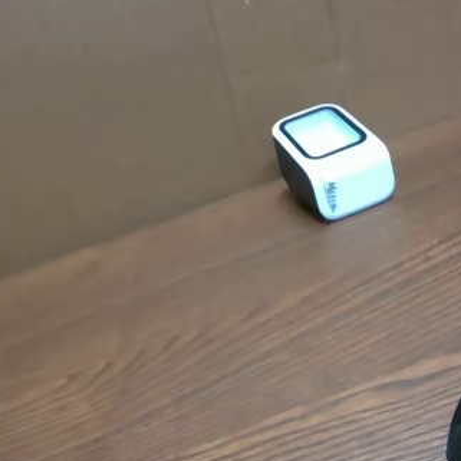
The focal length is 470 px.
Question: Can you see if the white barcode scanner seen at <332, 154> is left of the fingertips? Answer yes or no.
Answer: no

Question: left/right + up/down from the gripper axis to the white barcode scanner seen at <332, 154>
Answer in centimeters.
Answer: You'd move 14 cm to the right and 4 cm down.

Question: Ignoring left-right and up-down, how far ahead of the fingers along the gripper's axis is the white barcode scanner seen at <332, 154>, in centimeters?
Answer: Around 41 cm to go.

